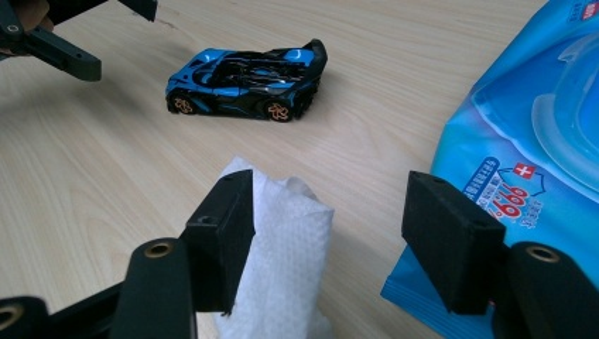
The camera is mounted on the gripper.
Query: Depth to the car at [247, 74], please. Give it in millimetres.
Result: 247 millimetres
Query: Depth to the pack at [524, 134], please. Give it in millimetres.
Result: 134 millimetres
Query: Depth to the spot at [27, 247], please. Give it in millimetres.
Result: 211 millimetres
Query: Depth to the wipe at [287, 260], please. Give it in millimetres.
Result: 135 millimetres
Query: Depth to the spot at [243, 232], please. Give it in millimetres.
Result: 88 millimetres
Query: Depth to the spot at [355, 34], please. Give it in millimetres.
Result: 308 millimetres
